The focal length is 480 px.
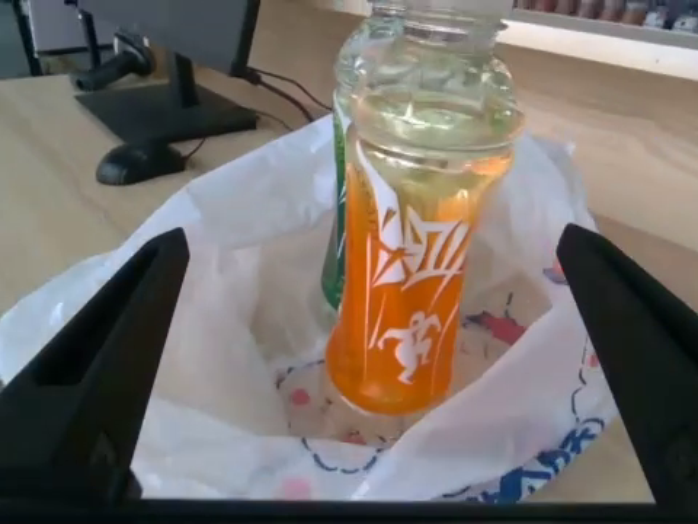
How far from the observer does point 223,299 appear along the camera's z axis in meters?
0.213

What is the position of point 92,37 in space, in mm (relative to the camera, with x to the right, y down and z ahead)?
(-578, -506, 1049)

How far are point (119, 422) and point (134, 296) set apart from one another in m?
0.025

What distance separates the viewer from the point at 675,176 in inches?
16.03

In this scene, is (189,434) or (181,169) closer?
(189,434)

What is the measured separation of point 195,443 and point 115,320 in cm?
10.7

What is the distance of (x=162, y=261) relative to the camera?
0.345 ft

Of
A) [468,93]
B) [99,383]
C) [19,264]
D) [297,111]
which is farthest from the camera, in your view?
[297,111]

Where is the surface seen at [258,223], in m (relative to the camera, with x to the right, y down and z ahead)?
(-0.043, -0.018, 0.223)

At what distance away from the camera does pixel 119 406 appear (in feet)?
0.265

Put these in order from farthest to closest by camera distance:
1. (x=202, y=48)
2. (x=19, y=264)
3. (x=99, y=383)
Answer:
(x=202, y=48) > (x=19, y=264) > (x=99, y=383)

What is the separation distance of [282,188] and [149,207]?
0.683 ft

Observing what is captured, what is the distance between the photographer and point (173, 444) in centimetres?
17.4

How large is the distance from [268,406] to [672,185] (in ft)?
1.290

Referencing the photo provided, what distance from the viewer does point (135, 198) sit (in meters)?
0.398

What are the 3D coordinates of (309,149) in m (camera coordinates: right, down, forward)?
(-0.021, -0.058, 0.245)

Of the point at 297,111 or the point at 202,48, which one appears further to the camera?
the point at 297,111

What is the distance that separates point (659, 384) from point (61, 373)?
10.3cm

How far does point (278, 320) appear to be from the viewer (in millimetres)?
250

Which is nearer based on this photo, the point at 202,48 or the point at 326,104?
the point at 202,48

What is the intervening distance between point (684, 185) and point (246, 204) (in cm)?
38.1

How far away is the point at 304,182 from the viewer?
0.782 feet

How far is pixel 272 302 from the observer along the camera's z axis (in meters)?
0.243
